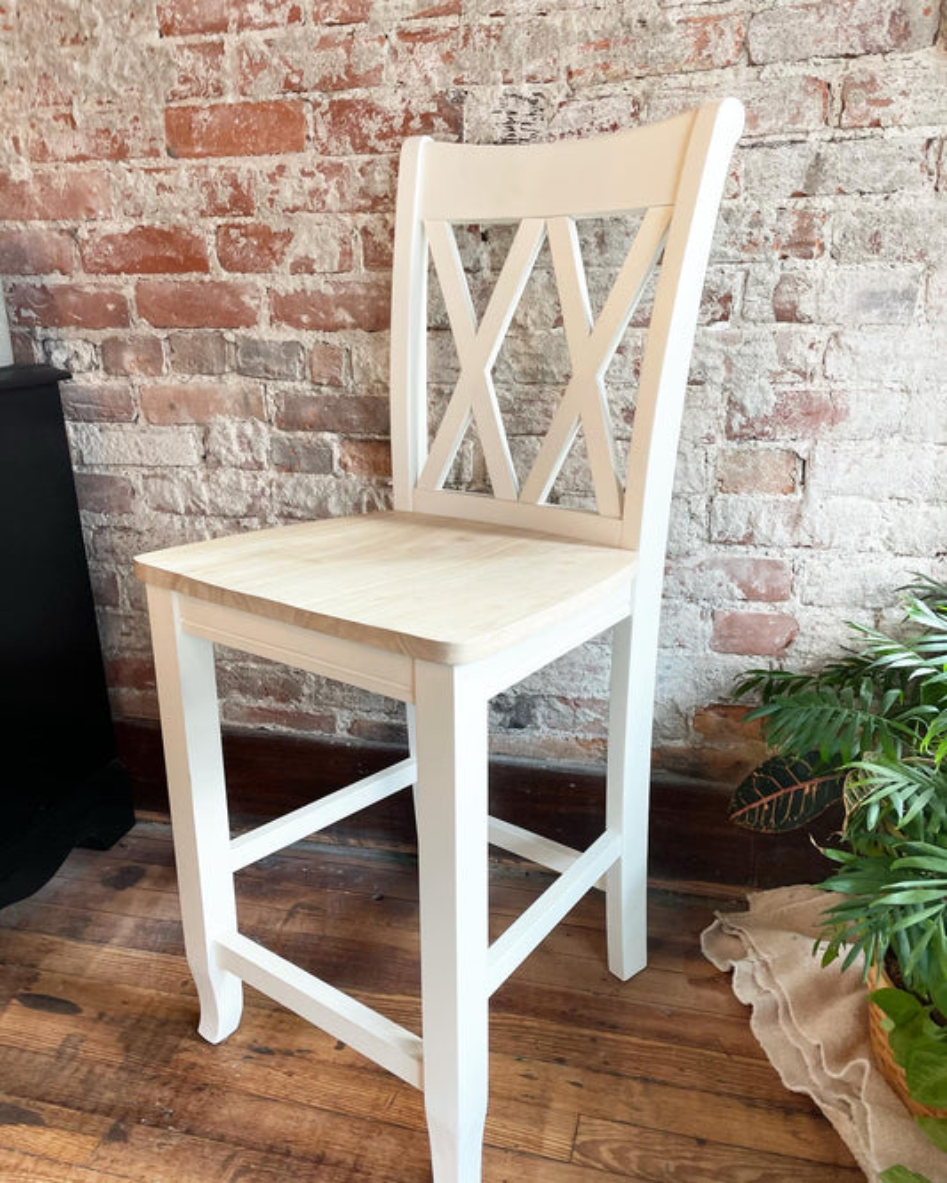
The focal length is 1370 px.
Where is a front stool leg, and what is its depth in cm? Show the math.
Location: (452, 915)
Edge pixels: (445, 666), (459, 1182)
Size in the image = sqrt((459 - 445)**2 + (1182 - 666)**2) = 516 px
True size ~ 52.0 cm
Distance from the camera = focal length * true size / size in the image = 1370 * 52.0 / 516 = 138.1 cm
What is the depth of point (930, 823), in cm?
140.3
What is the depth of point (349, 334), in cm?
187.8
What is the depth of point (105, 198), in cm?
191.4
